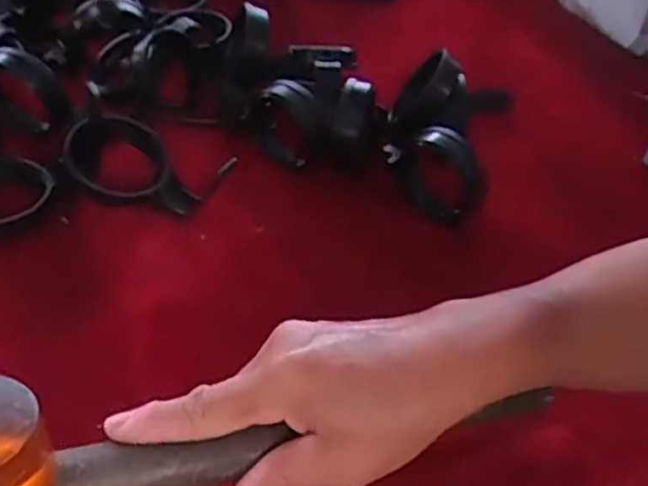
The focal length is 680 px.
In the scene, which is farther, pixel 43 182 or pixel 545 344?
pixel 43 182

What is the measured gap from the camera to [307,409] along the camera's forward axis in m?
0.284

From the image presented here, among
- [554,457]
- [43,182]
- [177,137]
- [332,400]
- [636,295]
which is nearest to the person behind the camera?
[332,400]

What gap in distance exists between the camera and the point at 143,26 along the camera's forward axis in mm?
648

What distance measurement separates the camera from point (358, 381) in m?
0.283

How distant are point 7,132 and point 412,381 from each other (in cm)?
42.5

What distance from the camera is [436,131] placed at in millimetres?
476

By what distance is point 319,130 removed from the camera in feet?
1.731

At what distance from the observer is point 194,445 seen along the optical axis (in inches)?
11.81

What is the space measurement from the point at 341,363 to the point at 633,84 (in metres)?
0.521

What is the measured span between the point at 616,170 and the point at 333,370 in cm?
42.6

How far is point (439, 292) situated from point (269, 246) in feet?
0.546

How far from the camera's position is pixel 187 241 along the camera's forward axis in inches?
19.19

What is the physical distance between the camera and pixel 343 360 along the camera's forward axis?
0.940 ft

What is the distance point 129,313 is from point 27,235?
10.7cm

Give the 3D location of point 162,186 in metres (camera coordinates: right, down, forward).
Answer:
(-0.116, -0.041, 0.498)

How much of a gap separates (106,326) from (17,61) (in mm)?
241

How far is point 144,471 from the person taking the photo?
29.6 centimetres

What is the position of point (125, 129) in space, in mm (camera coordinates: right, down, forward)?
(-150, -86, 522)

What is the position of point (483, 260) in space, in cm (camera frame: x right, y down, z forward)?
(13.4, 1.5, 56.7)

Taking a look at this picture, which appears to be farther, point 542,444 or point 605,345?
point 542,444

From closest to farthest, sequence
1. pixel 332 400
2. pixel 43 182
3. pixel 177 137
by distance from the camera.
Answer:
pixel 332 400 < pixel 43 182 < pixel 177 137

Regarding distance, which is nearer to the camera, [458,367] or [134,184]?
[458,367]
